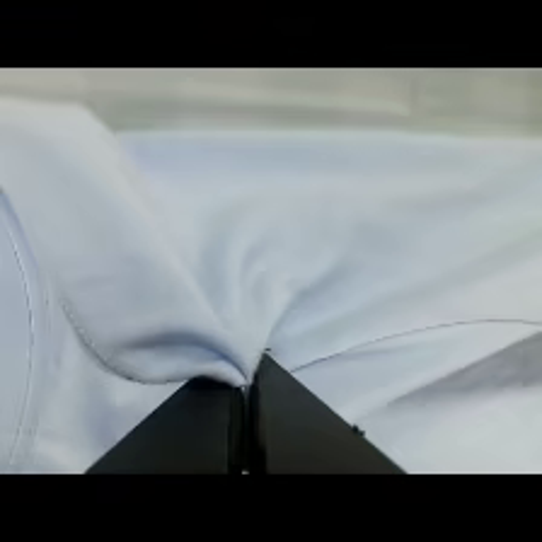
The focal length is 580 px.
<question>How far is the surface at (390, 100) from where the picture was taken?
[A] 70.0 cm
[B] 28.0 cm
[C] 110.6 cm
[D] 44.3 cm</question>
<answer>B</answer>
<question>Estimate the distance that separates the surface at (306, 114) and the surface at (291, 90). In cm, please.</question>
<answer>1.3 cm</answer>
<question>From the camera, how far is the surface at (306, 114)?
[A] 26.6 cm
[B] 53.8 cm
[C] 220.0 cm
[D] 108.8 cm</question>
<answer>A</answer>
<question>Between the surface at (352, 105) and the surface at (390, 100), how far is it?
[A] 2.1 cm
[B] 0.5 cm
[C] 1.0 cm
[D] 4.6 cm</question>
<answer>A</answer>
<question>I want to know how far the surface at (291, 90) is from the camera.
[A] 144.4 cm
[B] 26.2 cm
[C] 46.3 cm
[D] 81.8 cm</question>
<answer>B</answer>
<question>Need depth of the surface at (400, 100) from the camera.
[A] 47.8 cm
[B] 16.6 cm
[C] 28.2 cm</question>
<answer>C</answer>
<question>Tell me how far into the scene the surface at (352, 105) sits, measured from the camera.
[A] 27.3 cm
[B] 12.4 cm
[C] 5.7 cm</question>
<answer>A</answer>
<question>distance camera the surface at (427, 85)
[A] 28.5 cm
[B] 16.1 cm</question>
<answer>A</answer>
